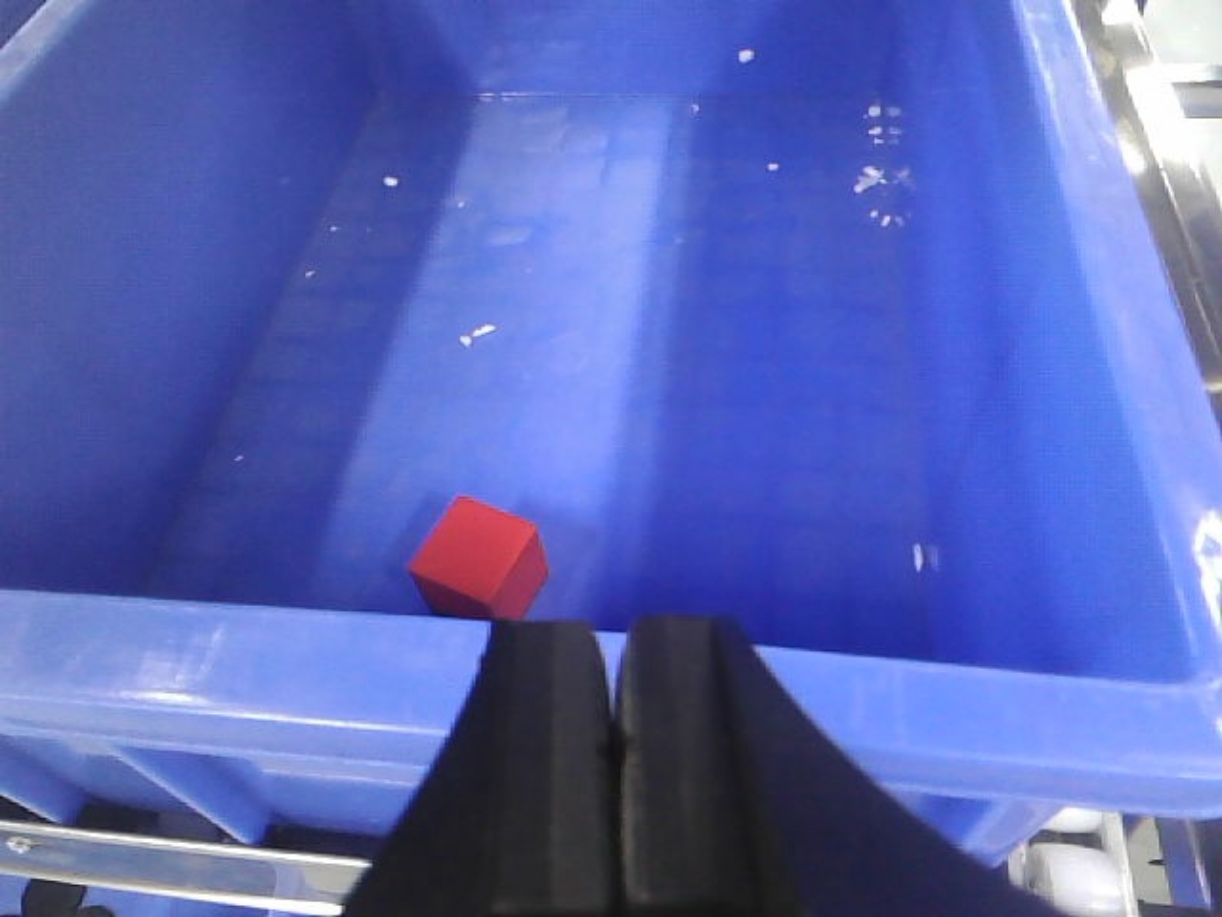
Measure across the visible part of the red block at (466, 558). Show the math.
Real size ≈ 4.7 cm
Opposite edges: (427, 539), (536, 594)
Size in the image = sqrt((536 - 427)^2 + (594 - 539)^2) = 122 px
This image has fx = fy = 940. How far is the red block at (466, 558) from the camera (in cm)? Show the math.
Depth = focal length * real size / size in the image = 940 * 4.7 / 122 = 36.2 cm
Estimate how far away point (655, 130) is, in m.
0.556
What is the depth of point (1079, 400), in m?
0.224
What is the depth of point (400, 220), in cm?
51.8
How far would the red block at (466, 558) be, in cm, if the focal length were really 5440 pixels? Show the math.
Depth = focal length * real size / size in the image = 5440 * 4.7 / 122 = 209.6 cm
